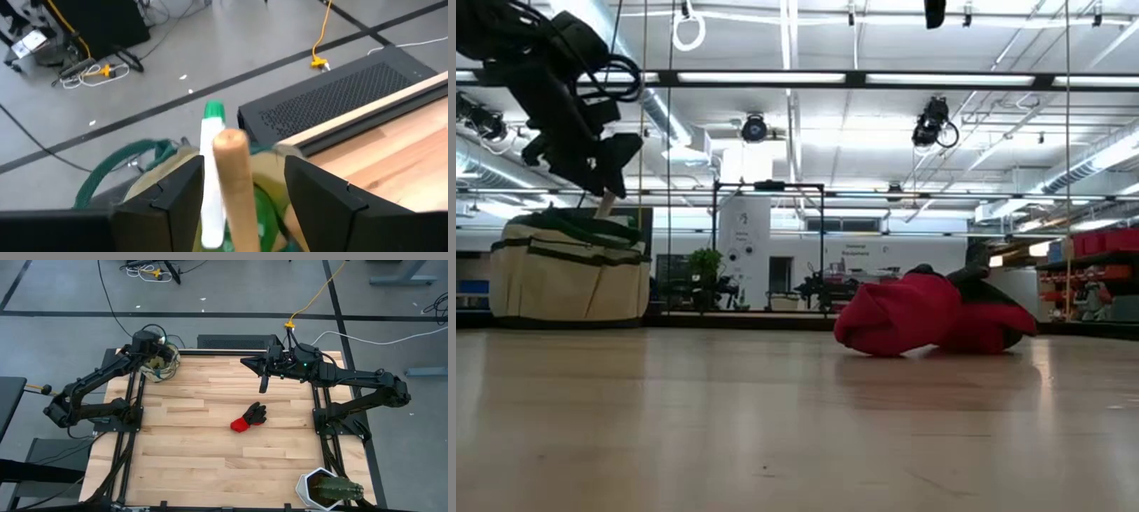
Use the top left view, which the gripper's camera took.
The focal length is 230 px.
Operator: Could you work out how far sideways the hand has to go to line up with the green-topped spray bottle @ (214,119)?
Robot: left: 0.019 metres
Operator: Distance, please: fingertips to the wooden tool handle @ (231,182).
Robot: 0.010 metres
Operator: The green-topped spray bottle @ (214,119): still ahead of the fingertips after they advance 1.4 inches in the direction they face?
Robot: yes
